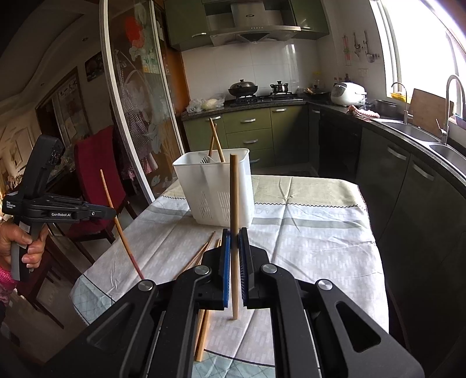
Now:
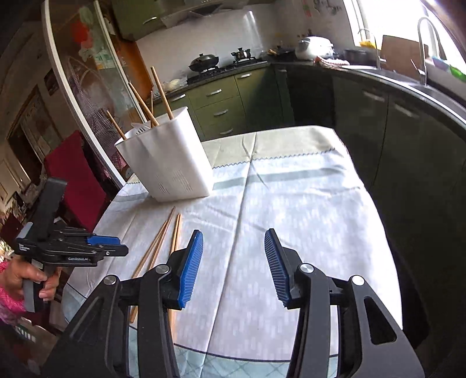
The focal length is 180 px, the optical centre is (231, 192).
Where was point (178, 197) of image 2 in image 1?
[219, 224]
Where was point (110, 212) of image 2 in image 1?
[142, 219]
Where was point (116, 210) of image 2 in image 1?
[150, 219]
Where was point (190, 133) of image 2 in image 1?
[248, 174]
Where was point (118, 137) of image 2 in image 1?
[151, 144]
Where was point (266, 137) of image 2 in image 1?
[300, 183]
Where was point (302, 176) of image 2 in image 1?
[328, 225]
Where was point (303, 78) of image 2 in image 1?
[334, 123]
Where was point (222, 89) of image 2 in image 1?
[256, 118]
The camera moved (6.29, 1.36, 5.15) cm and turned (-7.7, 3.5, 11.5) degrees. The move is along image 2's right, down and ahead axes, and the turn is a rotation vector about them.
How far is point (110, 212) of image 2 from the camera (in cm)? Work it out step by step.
In image 1: (142, 219)
Lens distortion: too large to triangulate
Depth ≈ 40.1 cm
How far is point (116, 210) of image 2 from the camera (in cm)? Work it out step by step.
In image 1: (150, 219)
Lens distortion: too large to triangulate
Depth ≈ 39.7 cm
